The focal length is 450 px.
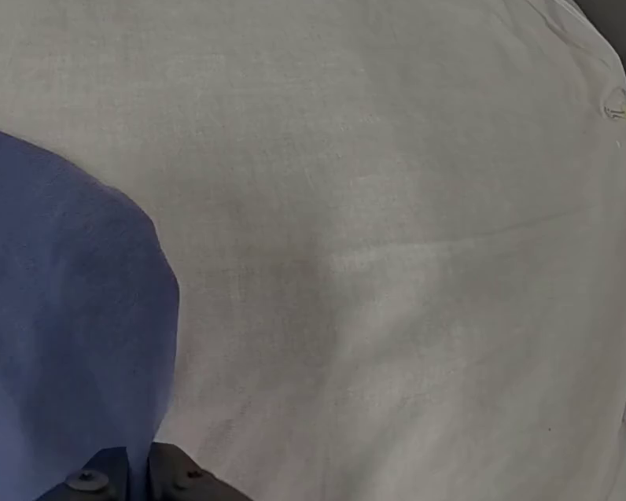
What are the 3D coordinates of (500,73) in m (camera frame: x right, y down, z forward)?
(0.146, -0.124, 0.306)

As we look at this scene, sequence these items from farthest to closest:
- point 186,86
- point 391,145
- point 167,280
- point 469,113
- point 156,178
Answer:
point 469,113 → point 391,145 → point 186,86 → point 156,178 → point 167,280

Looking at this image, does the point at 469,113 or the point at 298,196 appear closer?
the point at 298,196

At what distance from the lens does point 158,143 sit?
0.182 m

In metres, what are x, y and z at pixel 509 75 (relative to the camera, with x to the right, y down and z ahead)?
(0.155, -0.125, 0.310)

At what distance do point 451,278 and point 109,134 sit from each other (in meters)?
0.164

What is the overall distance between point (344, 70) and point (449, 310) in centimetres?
14.0

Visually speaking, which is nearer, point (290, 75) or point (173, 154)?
point (173, 154)

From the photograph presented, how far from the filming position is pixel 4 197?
0.443 feet

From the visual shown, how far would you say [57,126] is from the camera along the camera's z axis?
0.551 ft

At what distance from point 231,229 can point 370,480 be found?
0.110 metres

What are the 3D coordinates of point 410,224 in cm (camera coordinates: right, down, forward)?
(4.6, -1.2, 20.8)

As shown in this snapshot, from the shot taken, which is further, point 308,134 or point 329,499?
point 308,134

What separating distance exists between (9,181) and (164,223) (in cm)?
6.3

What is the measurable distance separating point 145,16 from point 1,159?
0.128 m

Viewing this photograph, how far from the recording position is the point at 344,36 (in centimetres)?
26.2

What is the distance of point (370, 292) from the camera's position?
18.5 centimetres

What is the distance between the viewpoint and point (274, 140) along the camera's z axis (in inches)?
7.99

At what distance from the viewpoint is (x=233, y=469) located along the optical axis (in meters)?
0.138

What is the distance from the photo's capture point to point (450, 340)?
18.9 cm

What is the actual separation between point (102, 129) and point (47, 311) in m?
0.091

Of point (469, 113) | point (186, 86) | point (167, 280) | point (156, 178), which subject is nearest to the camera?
point (167, 280)

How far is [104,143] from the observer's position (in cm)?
17.2
